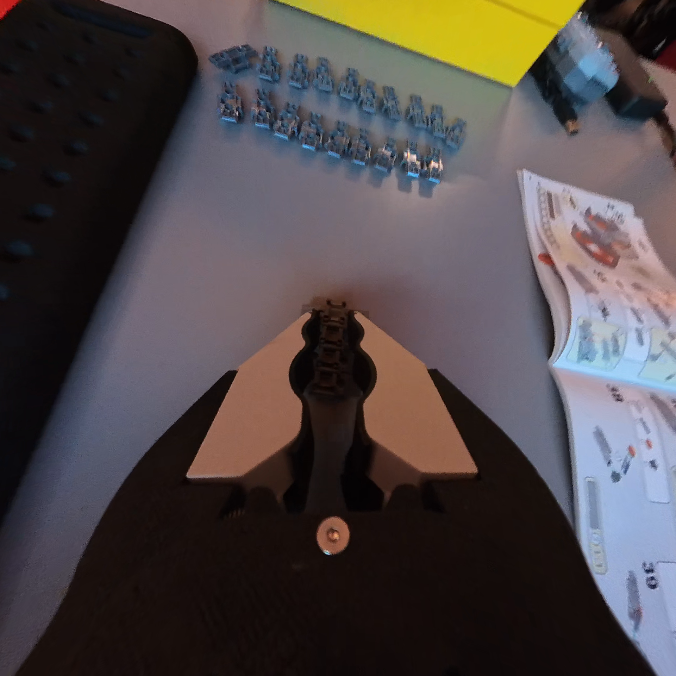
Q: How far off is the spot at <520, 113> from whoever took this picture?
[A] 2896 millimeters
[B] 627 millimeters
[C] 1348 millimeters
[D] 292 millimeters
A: [D]
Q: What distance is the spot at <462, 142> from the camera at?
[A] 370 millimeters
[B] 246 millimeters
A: [B]
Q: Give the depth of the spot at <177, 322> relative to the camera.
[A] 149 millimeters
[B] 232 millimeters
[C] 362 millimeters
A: [A]
